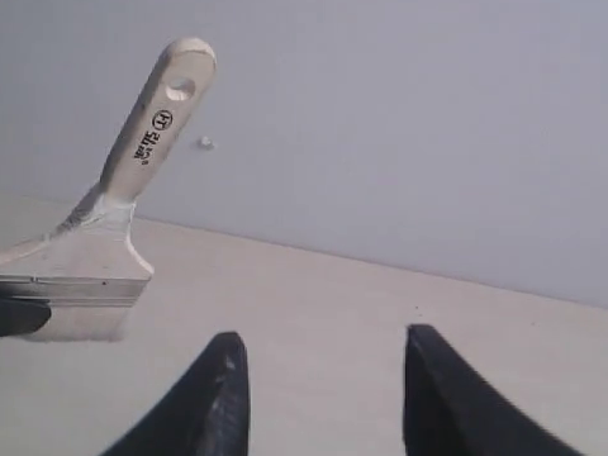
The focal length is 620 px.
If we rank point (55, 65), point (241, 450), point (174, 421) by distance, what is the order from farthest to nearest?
point (55, 65) > point (241, 450) > point (174, 421)

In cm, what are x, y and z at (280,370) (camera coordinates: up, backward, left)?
(-13.4, -59.7, 2.2)

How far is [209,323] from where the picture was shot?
65.9cm

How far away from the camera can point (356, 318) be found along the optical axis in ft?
2.142

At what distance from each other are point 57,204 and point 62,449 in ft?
1.417

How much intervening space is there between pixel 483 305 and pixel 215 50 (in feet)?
1.289

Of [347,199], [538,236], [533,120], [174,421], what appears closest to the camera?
[174,421]

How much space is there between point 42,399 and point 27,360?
61 millimetres

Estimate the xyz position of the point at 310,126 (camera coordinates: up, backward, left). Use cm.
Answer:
(11.0, -66.7, -0.7)

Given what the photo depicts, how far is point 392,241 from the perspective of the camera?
2.307 ft

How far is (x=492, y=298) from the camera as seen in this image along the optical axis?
669 millimetres

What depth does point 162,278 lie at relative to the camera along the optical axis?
0.729 m

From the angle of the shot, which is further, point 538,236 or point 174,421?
point 538,236

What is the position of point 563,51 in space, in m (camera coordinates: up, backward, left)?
(0.151, -0.526, -0.221)

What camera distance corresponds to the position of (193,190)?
30.85 inches

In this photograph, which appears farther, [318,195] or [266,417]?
[318,195]

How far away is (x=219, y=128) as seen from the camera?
28.24 inches

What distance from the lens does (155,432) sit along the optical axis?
0.291ft

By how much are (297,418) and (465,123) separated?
314mm

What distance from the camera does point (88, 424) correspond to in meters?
0.558

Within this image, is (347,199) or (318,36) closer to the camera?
(318,36)

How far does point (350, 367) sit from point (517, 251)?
0.214 m

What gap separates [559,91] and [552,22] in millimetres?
62
